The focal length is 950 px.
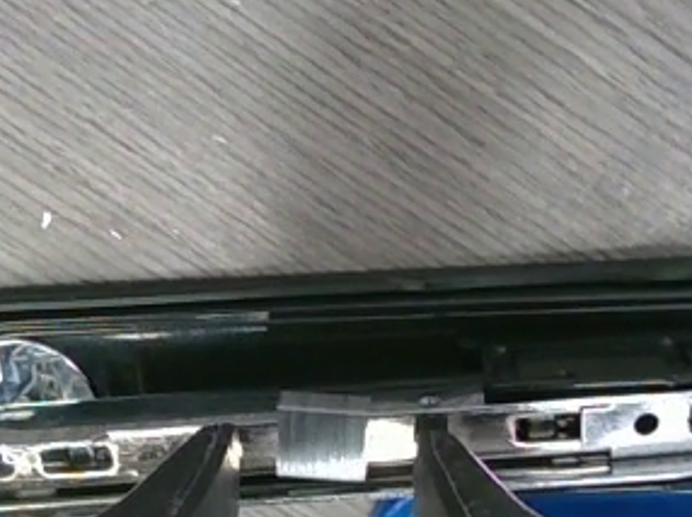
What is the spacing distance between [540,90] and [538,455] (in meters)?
0.061

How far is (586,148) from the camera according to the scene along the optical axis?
0.544ft

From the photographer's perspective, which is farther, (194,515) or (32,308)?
(32,308)

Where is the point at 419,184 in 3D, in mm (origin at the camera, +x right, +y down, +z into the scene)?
(13, -13, 170)

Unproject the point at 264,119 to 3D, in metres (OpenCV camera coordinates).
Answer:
(-0.014, -0.024, 0.169)

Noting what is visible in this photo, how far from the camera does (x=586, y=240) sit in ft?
0.559

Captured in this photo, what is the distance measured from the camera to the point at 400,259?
0.175m

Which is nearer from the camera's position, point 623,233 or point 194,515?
point 194,515

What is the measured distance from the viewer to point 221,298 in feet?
0.571

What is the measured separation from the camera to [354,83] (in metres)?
0.166

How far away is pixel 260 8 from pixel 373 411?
0.070 m

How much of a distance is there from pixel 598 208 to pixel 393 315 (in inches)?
1.60

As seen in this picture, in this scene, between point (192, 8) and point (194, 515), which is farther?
point (192, 8)

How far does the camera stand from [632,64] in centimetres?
16.1

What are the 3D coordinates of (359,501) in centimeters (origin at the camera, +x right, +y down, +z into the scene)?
(0.3, 5.0, 19.0)

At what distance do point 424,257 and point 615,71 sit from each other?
0.045 meters

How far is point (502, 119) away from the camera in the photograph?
0.166 meters

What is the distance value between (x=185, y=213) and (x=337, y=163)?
0.030 m

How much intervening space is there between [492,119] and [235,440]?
70mm

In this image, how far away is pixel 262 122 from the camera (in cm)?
17.0

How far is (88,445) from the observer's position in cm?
15.6
